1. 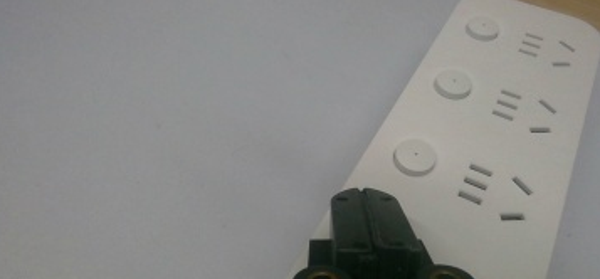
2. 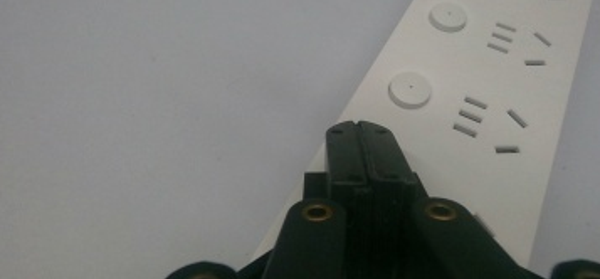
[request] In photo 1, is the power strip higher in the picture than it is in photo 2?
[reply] no
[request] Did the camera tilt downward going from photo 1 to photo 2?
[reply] yes
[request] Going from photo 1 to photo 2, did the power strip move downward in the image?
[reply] no
